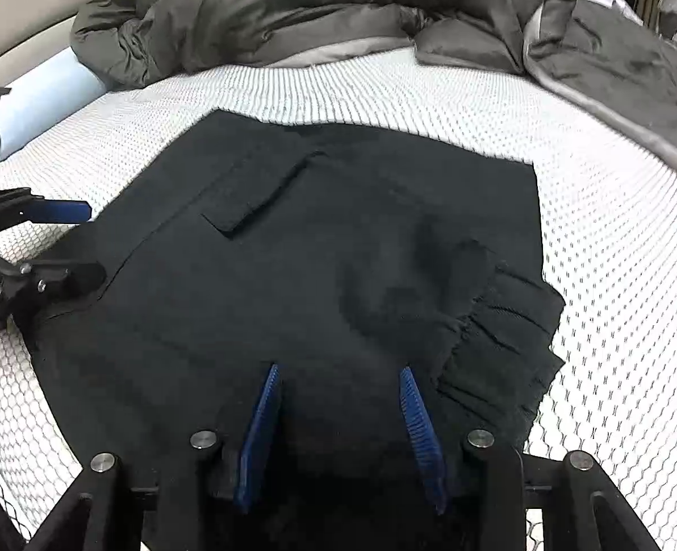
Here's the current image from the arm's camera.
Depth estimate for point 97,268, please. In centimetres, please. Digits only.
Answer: 17.3
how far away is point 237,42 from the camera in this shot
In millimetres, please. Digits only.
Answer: 544
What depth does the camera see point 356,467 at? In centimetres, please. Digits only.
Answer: 11.5
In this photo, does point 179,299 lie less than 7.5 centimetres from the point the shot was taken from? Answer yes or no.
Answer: no
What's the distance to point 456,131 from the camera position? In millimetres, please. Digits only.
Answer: 350
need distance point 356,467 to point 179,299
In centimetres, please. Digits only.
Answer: 11.6
